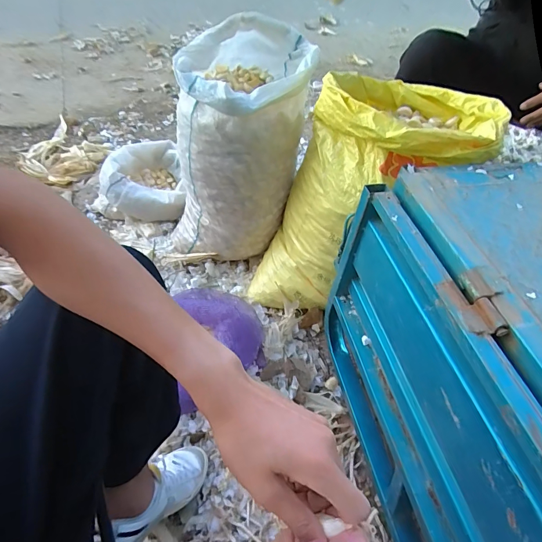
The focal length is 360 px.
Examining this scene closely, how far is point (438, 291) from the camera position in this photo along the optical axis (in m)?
0.459

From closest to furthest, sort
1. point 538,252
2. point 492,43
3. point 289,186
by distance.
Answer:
point 538,252
point 289,186
point 492,43

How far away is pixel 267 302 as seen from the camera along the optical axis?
0.976 m

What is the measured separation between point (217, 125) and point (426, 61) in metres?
0.785

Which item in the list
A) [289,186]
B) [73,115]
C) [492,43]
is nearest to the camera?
[289,186]

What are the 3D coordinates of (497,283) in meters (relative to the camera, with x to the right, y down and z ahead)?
(0.282, 0.016, 0.453)

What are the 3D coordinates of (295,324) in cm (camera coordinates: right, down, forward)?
(6.4, 13.8, 94.5)

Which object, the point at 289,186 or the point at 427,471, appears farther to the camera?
the point at 289,186

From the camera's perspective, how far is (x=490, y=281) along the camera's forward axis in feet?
1.490

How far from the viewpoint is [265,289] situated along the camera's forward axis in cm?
96.5

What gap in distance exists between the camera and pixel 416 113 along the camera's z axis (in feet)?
2.964

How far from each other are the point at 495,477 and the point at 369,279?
33.6 centimetres

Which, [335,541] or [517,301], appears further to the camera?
[517,301]

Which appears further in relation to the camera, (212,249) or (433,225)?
(212,249)

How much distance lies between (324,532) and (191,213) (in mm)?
861

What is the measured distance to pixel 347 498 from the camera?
0.846 ft

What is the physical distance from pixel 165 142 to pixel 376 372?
0.997 meters

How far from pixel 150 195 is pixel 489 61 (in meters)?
1.112

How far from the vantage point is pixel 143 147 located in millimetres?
1222

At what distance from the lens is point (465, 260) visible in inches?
19.09

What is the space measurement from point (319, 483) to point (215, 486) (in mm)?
563

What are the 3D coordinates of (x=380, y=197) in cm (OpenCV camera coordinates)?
(17.6, -11.9, 58.5)

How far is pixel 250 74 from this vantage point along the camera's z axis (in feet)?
2.972
